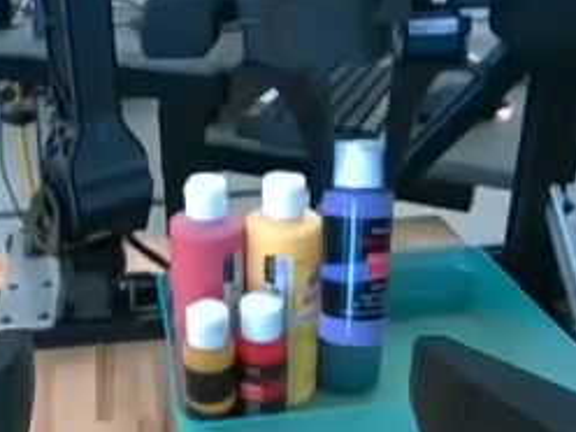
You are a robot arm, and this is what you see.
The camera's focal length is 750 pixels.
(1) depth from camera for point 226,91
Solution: 35.0 inches
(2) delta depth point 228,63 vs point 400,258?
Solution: 9.7 inches
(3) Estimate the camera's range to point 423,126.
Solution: 23.5 inches
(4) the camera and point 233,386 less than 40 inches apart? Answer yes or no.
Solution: yes
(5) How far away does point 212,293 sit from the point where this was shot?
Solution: 19.1 inches
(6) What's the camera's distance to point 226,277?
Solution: 19.1 inches
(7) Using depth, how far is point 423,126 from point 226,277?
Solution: 8.3 inches
